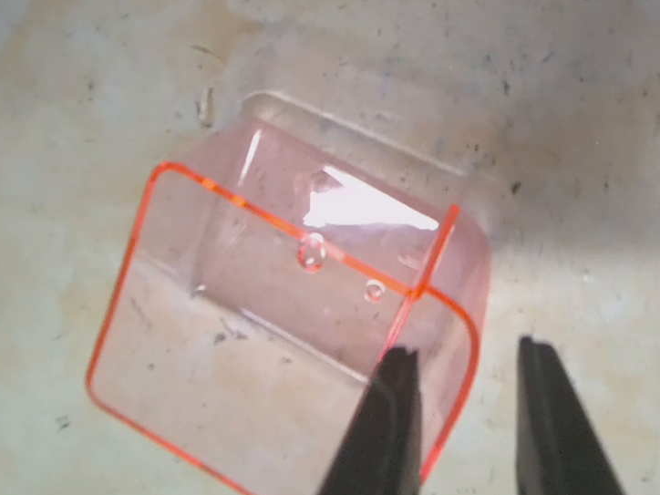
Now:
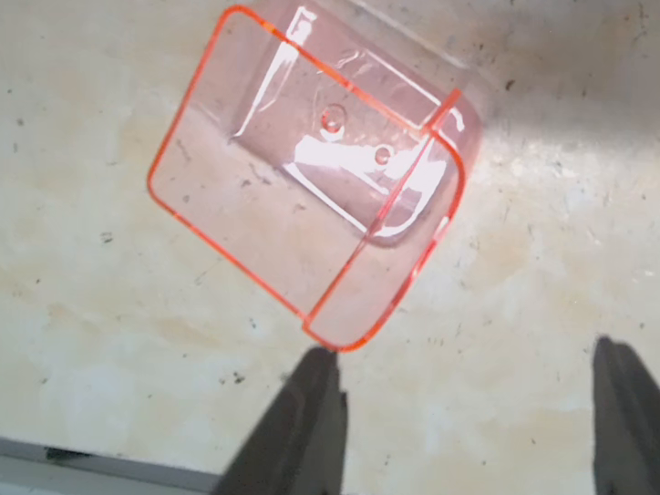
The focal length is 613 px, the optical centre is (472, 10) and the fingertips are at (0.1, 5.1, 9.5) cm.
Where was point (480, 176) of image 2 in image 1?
[495, 297]
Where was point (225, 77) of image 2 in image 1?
[177, 222]
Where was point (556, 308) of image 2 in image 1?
[605, 436]
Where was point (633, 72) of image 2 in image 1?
out of view
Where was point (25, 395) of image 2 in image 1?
out of view
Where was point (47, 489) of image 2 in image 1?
out of view
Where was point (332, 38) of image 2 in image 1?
[297, 162]
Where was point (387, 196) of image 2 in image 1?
[388, 333]
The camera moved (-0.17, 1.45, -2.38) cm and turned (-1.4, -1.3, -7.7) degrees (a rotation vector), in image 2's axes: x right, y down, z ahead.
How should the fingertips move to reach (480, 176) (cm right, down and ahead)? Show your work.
Match in image 1: (495, 297)
Lens distortion: small
Without the rotation = (495, 297) rotated by (1.4, 1.3, 7.7) degrees = (471, 281)
Disparity in y = 281 - 176 = 105 px
Pixels from centre = 281 - 10 = 271 px
Depth = (focal length * move down - pixels from centre * move ahead) / disparity = (613 * 1.45 - 271 * (-2.38)) / 105 = (888.85 - (-644.98)) / 105 = 1533.83 / 105 = 14.6 cm
Right of the camera ~ 0.2 cm
Down from the camera ~ 3.7 cm
Offset = (right, down, depth) - fingertips = (0.2, 3.7, 14.6) - (0.1, 5.1, 9.5) = (0.1, -1.4, 5.1) cm
Would closing now pinch that exact spot? no
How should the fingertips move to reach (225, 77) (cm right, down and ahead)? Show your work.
Match in image 1: (177, 222)
Lens distortion: small, but non-square pixels can throw off triangulation
Depth ~ 15.8 cm
Right of the camera = (x - centre x) * depth / focal length = (225 - 472) * 15.8 / 613 = -6.4 cm
Down from the camera = (y - centre y) * depth / focal length = (77 - 10) * 15.8 / 613 = 1.7 cm
Offset = (right, down, depth) - fingertips = (-6.4, 1.7, 15.8) - (0.1, 5.1, 9.5) = (-6.5, -3.4, 6.3) cm
Would closing now pinch that exact spot? no
